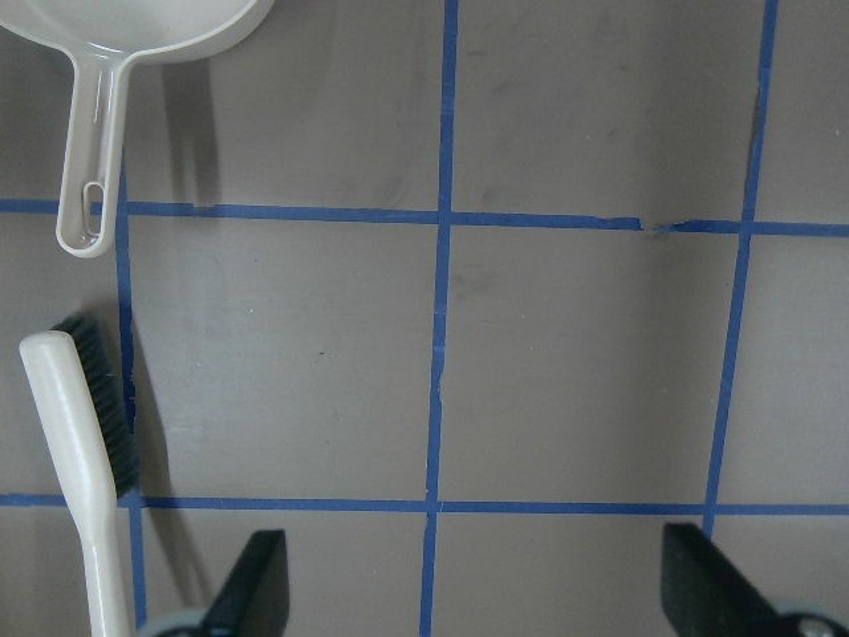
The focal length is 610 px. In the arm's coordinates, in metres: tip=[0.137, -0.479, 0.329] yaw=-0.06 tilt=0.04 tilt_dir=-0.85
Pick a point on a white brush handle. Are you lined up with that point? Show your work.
White brush handle: at (48, 352)
Spot straight below the gripper: (432, 341)
Offset right in the picture ≈ -0.266 m
Offset up in the picture ≈ 0.008 m
Picture right, in the arm's axes = (cos(yaw), sin(yaw)) = (cos(-0.06), sin(-0.06)) = (0.998, -0.060)
Picture up, in the arm's axes = (-sin(yaw), cos(yaw)) = (0.060, 0.998)
Move = offset right × picture right + offset up × picture up = -0.266 × (0.998, -0.060) + 0.008 × (0.060, 0.998) = (-0.265, 0.024) m
Goal = tip + move = (0.137, -0.479) + (-0.265, 0.024) = (-0.128, -0.455) m
Length of the move = √((-0.265)² + 0.024²) = 0.266 m
Lined up (within 0.02 m)? 0.266 ≥ 0.02, so no
